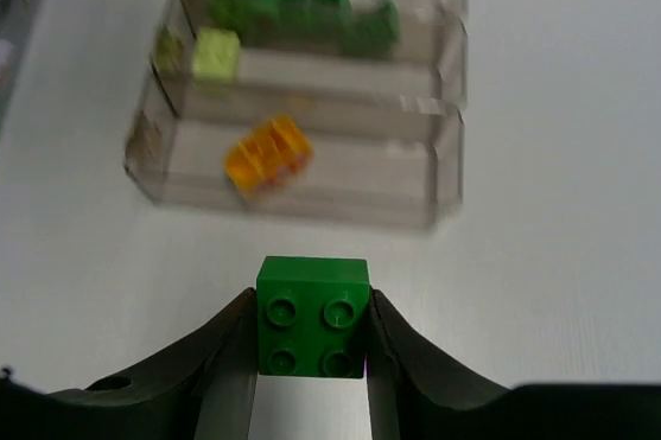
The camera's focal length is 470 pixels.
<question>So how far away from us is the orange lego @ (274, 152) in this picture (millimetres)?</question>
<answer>Somewhere near 341 millimetres.</answer>
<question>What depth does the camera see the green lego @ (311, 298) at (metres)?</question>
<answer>Estimated at 0.128 metres.</answer>
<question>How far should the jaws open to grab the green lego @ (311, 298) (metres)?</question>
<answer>About 0.029 metres, judging by the image.</answer>
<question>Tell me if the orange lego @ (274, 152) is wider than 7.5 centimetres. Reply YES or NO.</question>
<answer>NO</answer>
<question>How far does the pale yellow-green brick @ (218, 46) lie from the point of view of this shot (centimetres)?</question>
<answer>Depth: 38.7 centimetres.</answer>
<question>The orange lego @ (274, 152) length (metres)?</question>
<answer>Best guess, 0.062 metres.</answer>
